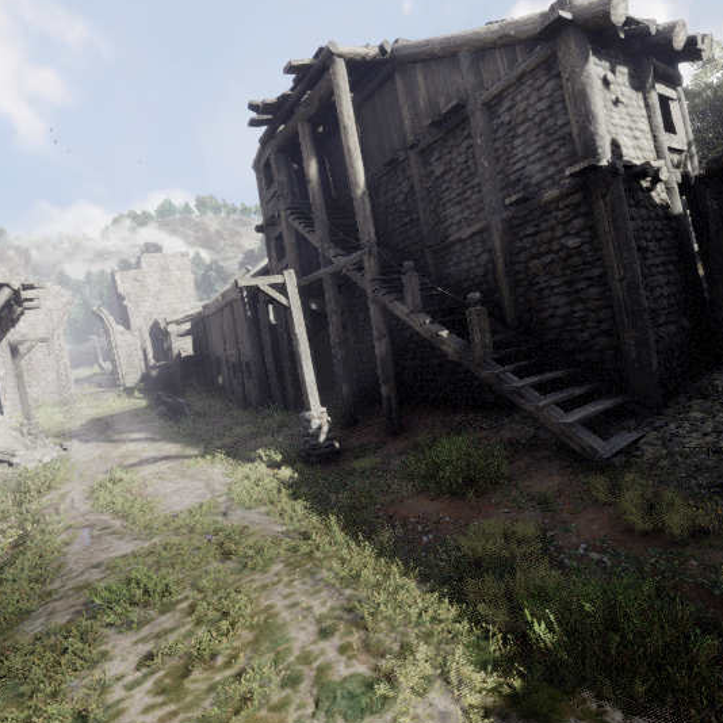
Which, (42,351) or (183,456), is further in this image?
(42,351)

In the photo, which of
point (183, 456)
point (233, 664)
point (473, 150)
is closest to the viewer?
point (233, 664)

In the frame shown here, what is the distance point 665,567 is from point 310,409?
7.72 m

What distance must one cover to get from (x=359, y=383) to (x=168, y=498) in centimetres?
904

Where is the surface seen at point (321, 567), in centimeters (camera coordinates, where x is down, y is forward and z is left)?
(253, 527, 51)

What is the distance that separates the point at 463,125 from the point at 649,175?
455 centimetres

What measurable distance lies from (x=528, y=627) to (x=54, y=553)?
757 cm

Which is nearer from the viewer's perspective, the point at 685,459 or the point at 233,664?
the point at 233,664

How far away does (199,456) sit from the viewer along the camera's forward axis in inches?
480

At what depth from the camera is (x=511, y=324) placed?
1075 cm

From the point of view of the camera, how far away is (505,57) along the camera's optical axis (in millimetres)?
10060

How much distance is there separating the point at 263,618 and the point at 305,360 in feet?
22.3

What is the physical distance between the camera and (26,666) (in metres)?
4.45

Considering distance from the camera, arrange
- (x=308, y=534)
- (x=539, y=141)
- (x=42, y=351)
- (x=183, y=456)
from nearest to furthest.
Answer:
(x=308, y=534) → (x=539, y=141) → (x=183, y=456) → (x=42, y=351)

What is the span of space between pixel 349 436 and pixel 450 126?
8888mm

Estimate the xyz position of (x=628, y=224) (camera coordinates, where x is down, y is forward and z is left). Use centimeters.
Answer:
(-265, 861, -512)

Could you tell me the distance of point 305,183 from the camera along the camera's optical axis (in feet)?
60.8

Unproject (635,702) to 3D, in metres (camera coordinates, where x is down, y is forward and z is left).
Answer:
(2.45, 3.22, -1.96)

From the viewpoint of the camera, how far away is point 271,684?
377 cm

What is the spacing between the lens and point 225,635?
4.54 metres

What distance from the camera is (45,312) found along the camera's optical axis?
32.5m

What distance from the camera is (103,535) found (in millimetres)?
7826
